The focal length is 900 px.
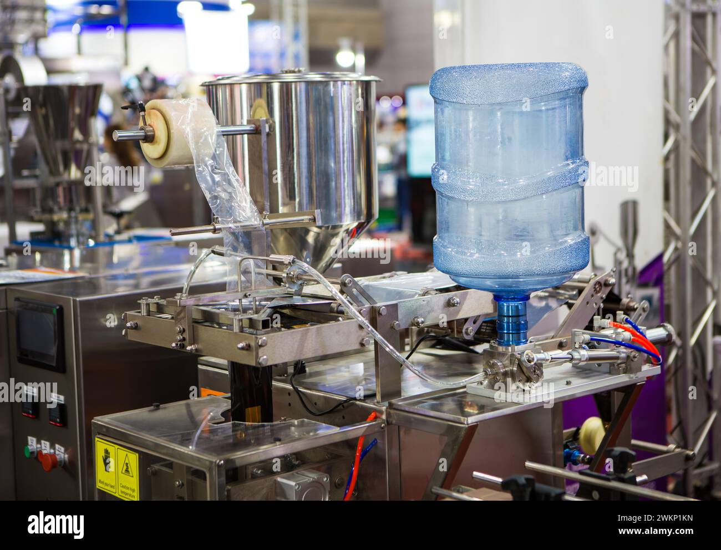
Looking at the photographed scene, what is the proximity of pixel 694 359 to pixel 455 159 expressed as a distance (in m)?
2.89

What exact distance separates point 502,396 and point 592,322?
1.65 feet

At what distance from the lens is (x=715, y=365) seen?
4.27 metres

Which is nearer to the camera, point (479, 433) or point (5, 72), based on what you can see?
point (479, 433)

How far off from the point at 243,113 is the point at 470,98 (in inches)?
21.8

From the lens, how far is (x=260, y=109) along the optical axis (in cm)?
210

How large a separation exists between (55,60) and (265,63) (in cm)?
676

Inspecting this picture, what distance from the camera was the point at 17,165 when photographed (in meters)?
4.54

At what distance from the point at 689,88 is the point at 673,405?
59.7 inches

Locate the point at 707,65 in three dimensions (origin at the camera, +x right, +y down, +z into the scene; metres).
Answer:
(1.63, -0.99, 4.20)

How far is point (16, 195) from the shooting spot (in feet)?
23.7

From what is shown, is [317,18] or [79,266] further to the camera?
[317,18]

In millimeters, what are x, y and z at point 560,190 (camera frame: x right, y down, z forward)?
(429, -182, 1923)

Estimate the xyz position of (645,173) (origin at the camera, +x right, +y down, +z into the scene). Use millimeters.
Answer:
(1323, -469, 4152)

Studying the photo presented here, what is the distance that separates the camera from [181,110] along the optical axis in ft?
6.15

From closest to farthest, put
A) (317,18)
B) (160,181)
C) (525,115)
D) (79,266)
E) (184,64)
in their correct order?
(525,115) < (79,266) < (160,181) < (184,64) < (317,18)

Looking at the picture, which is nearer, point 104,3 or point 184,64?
point 104,3

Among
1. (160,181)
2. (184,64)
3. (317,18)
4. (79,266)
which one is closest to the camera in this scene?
(79,266)

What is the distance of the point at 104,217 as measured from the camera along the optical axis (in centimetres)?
422

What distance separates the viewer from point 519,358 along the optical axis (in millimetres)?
1918

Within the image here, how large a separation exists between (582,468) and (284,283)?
1.01 meters

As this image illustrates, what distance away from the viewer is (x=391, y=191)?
14641 mm

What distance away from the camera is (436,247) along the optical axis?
2.05 m
